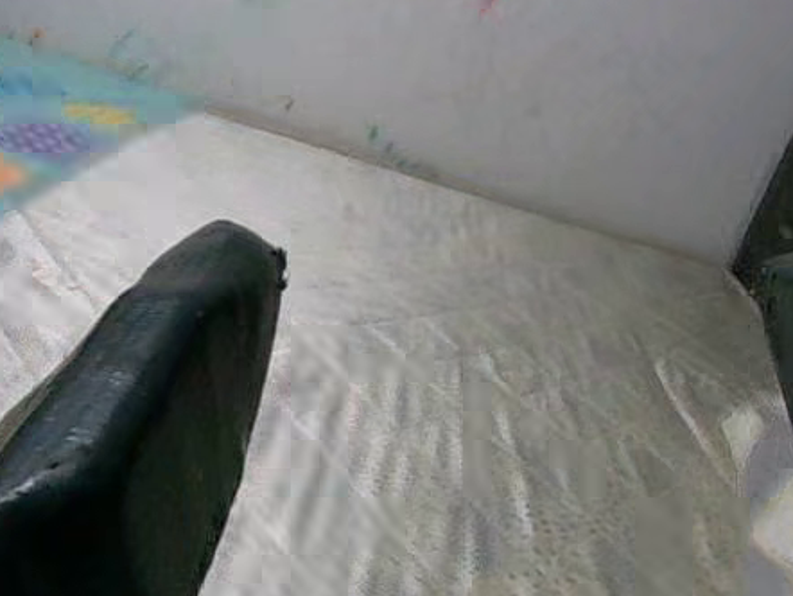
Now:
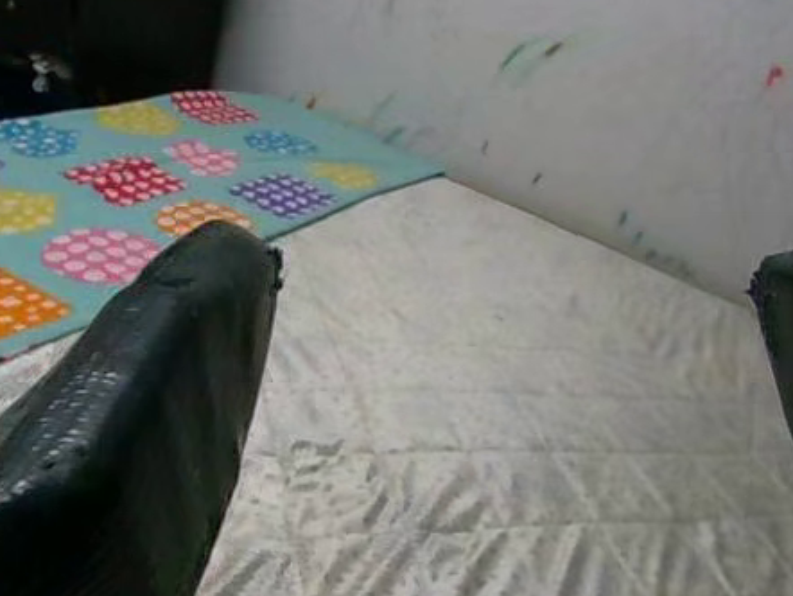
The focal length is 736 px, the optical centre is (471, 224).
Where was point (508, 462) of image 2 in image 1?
[335, 337]
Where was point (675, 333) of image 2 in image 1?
[435, 223]
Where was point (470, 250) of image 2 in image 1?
[248, 175]
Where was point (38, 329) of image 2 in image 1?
out of view
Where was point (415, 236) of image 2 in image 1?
[192, 167]
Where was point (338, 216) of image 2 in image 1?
[112, 158]
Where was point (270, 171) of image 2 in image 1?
[18, 119]
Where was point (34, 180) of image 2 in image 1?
out of view
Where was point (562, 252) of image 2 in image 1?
[328, 168]
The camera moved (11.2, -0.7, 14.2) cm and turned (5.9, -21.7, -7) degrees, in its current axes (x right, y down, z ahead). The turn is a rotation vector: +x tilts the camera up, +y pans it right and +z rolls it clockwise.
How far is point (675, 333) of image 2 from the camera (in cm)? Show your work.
In image 1: (435, 223)
Lens distortion: small
Corrected for the turn = (435, 223) rotated by (-5.9, 21.7, 7) degrees = (719, 315)
Disparity in x = 719 - 675 = 44 px
Pixels from centre = 719 - 471 = 248 px
Depth = (focal length × move right - pixels from centre × move ahead) / disparity = (736 × 11.2 - 248 × 14.2) / 44 = (8243.2 - 3521.6) / 44 = 4721.6 / 44 = 107.3 cm
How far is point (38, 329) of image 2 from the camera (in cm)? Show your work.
In image 1: out of view, so can't triangulate
Depth by eye ≈ 70.2 cm
